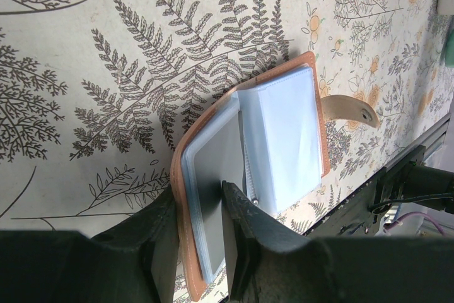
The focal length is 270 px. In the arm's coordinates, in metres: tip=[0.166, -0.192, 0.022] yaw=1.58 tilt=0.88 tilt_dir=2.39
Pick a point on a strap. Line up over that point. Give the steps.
Strap: pixel (344, 107)
Spot straight below the gripper: (203, 188)
Offset right in the picture ≈ 0.143 m
Offset up in the picture ≈ 0.035 m
Picture right, in the arm's axes = (cos(yaw), sin(yaw)) = (cos(1.58), sin(1.58)) = (-0.009, 1.000)
Picture up, in the arm's axes = (-sin(yaw), cos(yaw)) = (-1.000, -0.009)
Move = offset right × picture right + offset up × picture up = 0.143 × (-0.009, 1.000) + 0.035 × (-1.000, -0.009) = (-0.036, 0.143) m
Goal = tip + move = (0.166, -0.192) + (-0.036, 0.143) = (0.130, -0.049) m
Distance to move = √((-0.036)² + 0.143²) = 0.147 m
Lined up to begin with (within 0.02 m)? 0.147 ≥ 0.02, so no
